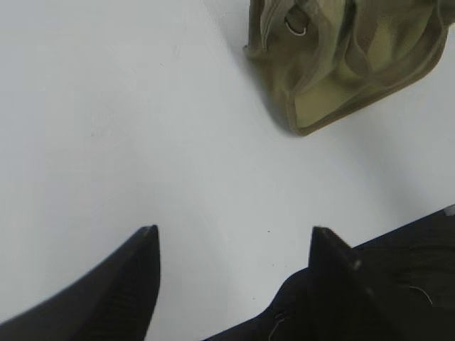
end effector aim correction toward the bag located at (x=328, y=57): Right 9.1 cm, then up 4.3 cm.
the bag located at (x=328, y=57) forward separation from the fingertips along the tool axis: 24.4 cm.
